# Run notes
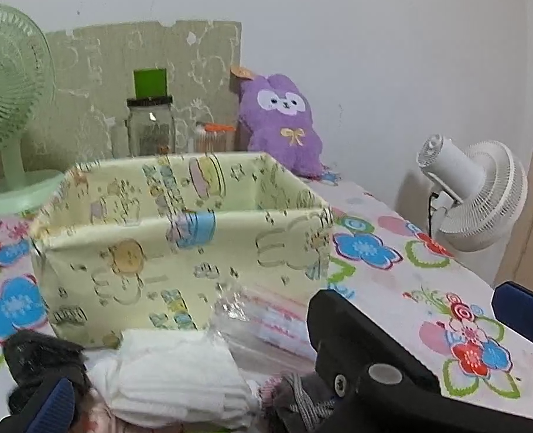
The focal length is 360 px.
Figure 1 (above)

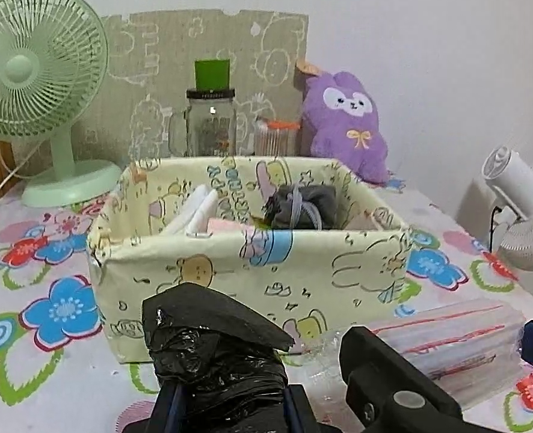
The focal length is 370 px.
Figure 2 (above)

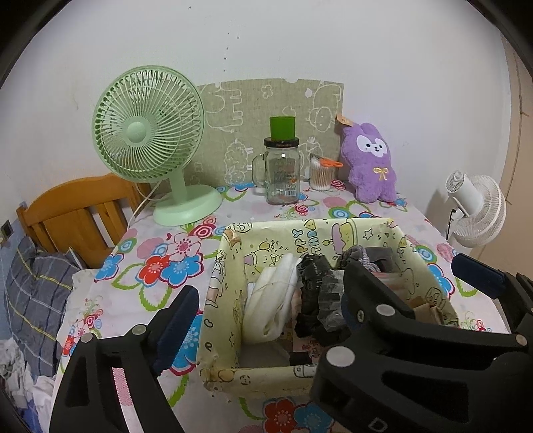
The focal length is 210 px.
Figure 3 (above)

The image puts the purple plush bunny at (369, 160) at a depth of 417 mm.
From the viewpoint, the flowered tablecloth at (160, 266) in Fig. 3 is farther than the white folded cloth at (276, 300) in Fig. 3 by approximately 135 mm.
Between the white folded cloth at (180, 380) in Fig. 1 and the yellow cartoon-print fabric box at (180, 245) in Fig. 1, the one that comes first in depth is the white folded cloth.
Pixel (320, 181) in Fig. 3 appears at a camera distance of 483 mm.
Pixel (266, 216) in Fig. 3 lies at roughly 410 mm from the camera.
